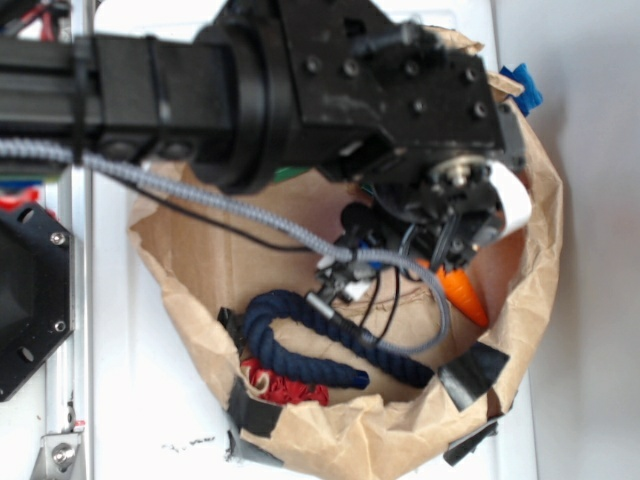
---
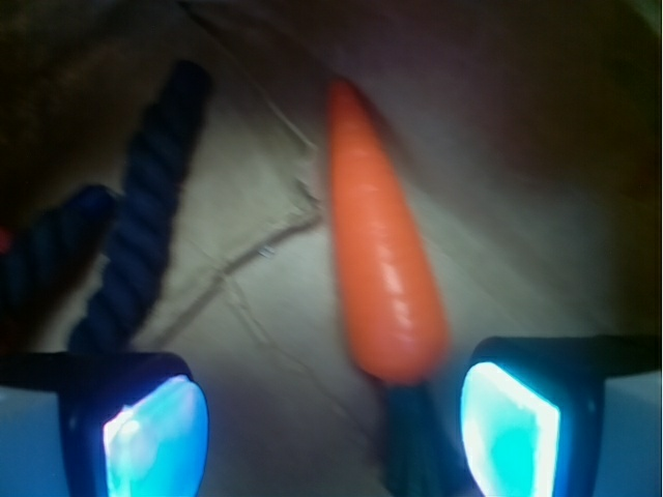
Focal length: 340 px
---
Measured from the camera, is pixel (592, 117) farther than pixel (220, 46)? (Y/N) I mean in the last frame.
N
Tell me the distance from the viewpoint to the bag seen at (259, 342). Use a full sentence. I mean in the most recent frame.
The estimated depth of the bag seen at (259, 342) from the camera is 4.5 inches.
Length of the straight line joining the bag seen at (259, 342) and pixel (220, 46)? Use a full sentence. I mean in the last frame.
In the real scene, the bag seen at (259, 342) and pixel (220, 46) are separated by 4.1 inches, point to point.
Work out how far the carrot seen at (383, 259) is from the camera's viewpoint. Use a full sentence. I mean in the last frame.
Relative to the camera, the carrot seen at (383, 259) sits at a depth of 3.8 inches.
